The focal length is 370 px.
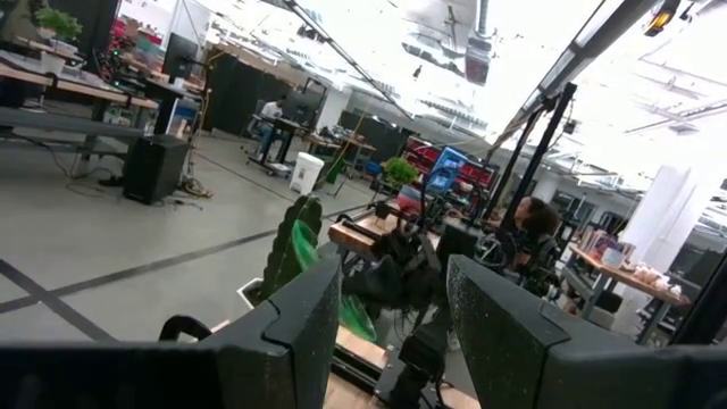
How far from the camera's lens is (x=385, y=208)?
2552mm

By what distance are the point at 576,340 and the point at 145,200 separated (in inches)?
160.88

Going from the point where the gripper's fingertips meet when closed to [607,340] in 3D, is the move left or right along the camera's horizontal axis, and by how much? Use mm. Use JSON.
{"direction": "right", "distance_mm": 30}

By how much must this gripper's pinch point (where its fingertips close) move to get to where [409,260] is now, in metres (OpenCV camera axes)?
(0.051, 0.055, 0.405)

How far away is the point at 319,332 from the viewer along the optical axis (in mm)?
75

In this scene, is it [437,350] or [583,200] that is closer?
[437,350]

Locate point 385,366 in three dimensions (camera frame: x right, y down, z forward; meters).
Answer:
(0.045, 0.363, 0.838)

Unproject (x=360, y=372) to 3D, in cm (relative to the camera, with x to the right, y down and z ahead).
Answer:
(-1.1, 36.3, 80.9)

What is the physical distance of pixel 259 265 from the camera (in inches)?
126.52

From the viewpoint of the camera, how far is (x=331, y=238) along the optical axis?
1.932 m

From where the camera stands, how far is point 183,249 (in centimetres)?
296.3

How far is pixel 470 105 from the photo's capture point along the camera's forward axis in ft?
18.294

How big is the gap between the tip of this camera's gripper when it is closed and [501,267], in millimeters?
796

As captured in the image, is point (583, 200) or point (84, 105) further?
point (583, 200)

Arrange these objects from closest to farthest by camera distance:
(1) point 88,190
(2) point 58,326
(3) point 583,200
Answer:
(2) point 58,326
(1) point 88,190
(3) point 583,200

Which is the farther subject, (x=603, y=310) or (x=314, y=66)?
(x=314, y=66)

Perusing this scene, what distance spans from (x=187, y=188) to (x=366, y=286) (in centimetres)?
427.3

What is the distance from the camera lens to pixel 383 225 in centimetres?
243.0

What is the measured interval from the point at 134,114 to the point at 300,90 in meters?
2.779

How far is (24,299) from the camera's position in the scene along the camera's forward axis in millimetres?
1828

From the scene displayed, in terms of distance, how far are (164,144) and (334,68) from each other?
3.243m

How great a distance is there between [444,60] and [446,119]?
0.871 m

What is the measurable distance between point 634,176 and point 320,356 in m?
6.099

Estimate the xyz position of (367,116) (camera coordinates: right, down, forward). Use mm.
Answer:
(27, -1475, 5957)

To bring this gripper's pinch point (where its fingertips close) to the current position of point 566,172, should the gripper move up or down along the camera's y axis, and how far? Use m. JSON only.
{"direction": "up", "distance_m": 0.533}

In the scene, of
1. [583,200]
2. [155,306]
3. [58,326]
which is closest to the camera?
[58,326]

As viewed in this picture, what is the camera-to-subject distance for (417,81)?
224.64 inches
